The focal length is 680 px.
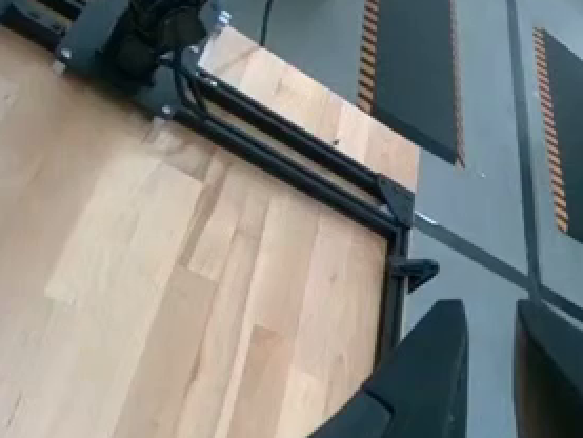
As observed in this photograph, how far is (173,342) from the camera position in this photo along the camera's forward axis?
64.7 cm

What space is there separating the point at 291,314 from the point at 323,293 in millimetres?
53

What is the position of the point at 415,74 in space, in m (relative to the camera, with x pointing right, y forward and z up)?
(0.515, 2.762, 0.595)

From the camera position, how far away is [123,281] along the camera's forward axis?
0.652 meters

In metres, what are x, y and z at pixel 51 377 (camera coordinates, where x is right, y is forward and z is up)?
(-0.186, 0.579, -0.126)

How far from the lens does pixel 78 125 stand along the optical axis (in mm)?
711

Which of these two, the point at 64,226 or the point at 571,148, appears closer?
the point at 64,226

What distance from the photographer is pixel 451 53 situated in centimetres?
300.8

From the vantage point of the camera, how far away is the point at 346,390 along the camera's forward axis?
0.717m

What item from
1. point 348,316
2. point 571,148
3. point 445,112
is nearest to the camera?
point 348,316

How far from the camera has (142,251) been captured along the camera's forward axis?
676mm

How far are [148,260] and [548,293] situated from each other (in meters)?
2.150

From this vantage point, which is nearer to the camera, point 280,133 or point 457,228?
point 280,133

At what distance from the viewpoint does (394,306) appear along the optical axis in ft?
2.630

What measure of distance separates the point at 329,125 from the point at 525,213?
6.582ft

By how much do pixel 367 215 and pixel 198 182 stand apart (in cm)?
21.7

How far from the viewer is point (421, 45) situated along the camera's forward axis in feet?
9.550

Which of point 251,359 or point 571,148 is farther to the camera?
point 571,148

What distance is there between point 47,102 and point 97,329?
0.771ft

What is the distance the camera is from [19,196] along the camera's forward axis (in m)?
0.643

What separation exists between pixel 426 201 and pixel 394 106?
41.8 centimetres

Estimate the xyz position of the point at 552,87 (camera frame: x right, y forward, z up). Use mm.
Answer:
(1382, 3433, 702)

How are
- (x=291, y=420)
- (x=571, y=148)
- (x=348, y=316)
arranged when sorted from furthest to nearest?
(x=571, y=148)
(x=348, y=316)
(x=291, y=420)
